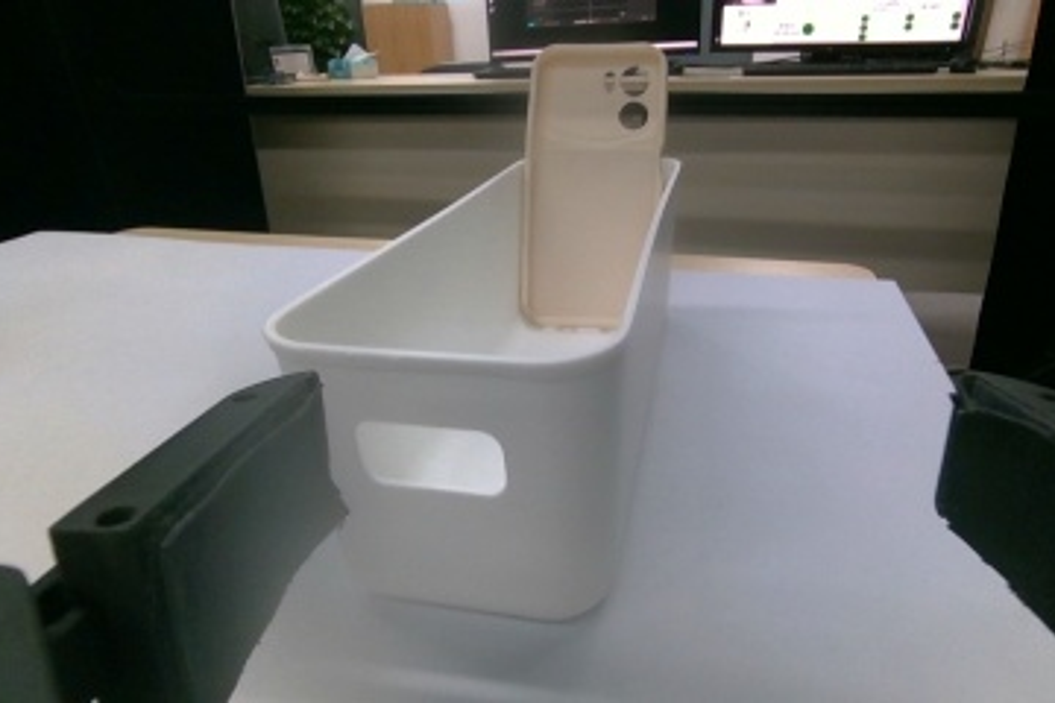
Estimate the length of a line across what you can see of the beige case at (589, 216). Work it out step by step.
True size ≈ 16.9 cm
Opposite edges: (582, 325), (602, 45)
Size in pixels = √((602 - 582)² + (325 - 45)²) = 281 px
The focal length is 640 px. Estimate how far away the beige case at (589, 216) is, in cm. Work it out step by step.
Distance = focal length · true size / size in pixels = 640 · 16.9 / 281 = 38.5 cm
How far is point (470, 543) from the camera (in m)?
0.18
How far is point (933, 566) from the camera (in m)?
0.21
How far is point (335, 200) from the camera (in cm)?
175.6
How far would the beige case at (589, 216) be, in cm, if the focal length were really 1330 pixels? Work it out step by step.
Distance = focal length · true size / size in pixels = 1330 · 16.9 / 281 = 80.0 cm
